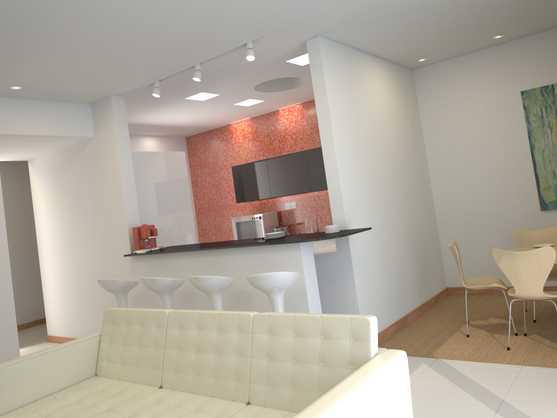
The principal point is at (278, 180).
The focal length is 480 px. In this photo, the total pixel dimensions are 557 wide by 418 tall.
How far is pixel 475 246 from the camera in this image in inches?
253

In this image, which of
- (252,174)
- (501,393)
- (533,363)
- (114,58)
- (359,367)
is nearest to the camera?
(359,367)

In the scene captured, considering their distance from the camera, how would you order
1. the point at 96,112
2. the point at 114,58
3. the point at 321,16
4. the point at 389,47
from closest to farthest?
1. the point at 321,16
2. the point at 114,58
3. the point at 389,47
4. the point at 96,112

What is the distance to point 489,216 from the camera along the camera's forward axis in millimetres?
6319

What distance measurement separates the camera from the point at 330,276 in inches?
194

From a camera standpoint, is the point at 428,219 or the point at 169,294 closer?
the point at 169,294

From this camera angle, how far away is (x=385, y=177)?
5.63 meters

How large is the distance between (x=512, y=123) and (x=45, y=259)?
6811 mm

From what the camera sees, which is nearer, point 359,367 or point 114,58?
point 359,367

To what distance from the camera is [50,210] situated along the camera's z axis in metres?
7.05

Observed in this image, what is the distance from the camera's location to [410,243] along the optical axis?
19.5 ft

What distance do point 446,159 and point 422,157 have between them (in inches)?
12.3

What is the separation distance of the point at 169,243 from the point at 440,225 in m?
3.76

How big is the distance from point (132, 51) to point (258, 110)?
3.77 meters

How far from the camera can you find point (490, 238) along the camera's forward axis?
20.7 feet

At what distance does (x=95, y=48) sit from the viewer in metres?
4.41

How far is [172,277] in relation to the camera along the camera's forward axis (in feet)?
17.9

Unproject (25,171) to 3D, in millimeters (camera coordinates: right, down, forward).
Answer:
(-4725, -175, 9006)

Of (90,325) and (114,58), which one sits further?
(90,325)

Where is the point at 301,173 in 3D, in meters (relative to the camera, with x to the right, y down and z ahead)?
(0.37, -0.11, 7.67)

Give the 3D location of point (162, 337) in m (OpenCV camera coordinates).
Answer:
(-0.79, 1.08, 3.31)

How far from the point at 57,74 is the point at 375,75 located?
11.6 feet

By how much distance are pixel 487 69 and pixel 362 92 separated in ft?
6.46
